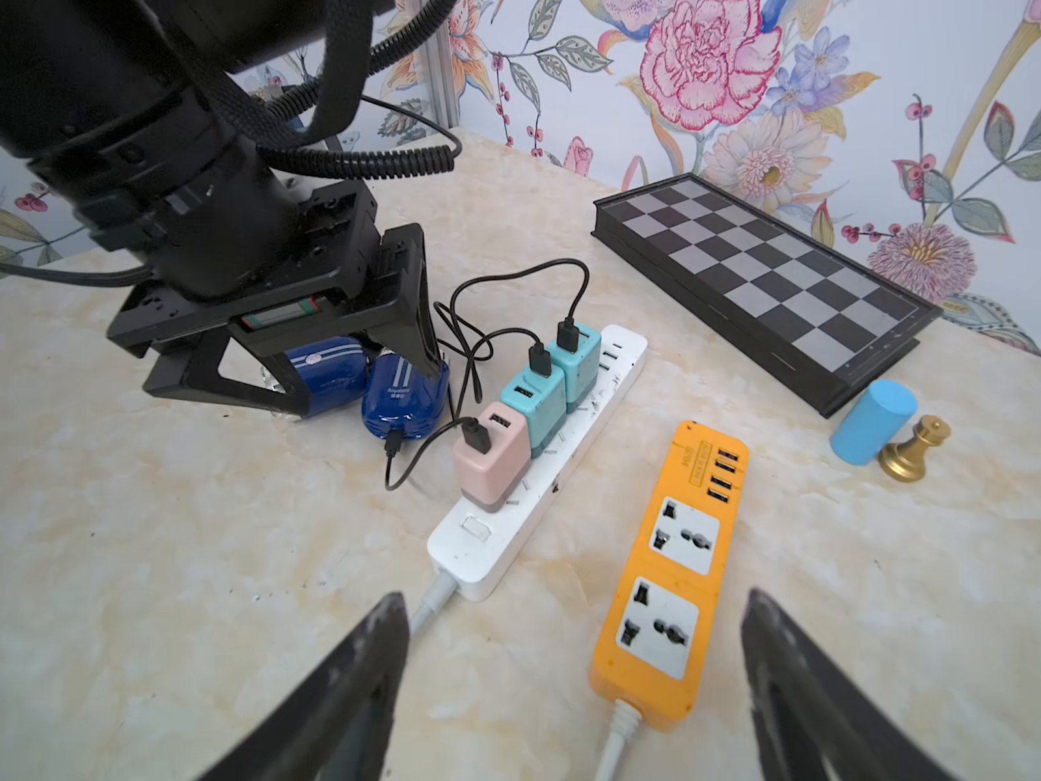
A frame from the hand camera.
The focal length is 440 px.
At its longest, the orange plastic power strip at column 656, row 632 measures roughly 6.3 inches.
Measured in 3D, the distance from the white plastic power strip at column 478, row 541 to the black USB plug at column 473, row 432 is 2.6 inches.
